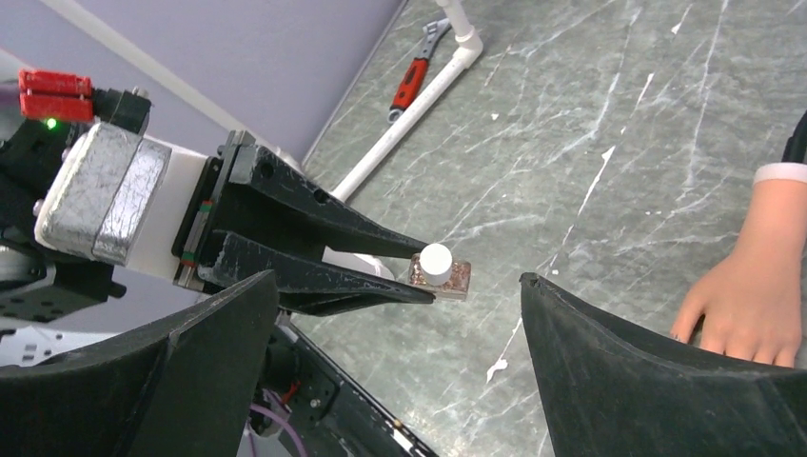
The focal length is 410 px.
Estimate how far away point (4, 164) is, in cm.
17.7
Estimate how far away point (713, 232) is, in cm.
42.7
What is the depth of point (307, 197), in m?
0.21
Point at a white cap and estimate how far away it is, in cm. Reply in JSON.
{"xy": [435, 254], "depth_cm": 20.7}
